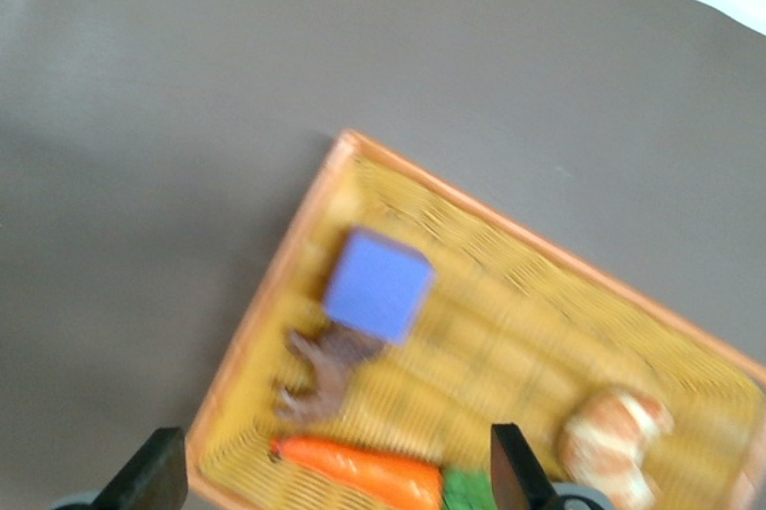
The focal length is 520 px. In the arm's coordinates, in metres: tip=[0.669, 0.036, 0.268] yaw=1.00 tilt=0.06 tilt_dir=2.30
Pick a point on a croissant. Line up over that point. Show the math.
Croissant: pixel (613, 443)
Going straight down, the gripper lands at: (351, 313)
Gap right in the picture ≈ 0.199 m
Gap up in the picture ≈ -0.110 m
Picture right, in the arm's axes = (cos(yaw), sin(yaw)) = (cos(1.00), sin(1.00)) = (0.540, 0.841)
Picture up, in the arm's axes = (-sin(yaw), cos(yaw)) = (-0.841, 0.540)
Move = gap right × picture right + gap up × picture up = 0.199 × (0.540, 0.841) + (-0.110) × (-0.841, 0.540) = (0.200, 0.108) m
New position = tip + move = (0.669, 0.036) + (0.200, 0.108) = (0.869, 0.144) m
Distance to move = √(0.200² + 0.108²) = 0.227 m
Lined up before the move (within 0.02 m)? 0.227 ≥ 0.02, so no
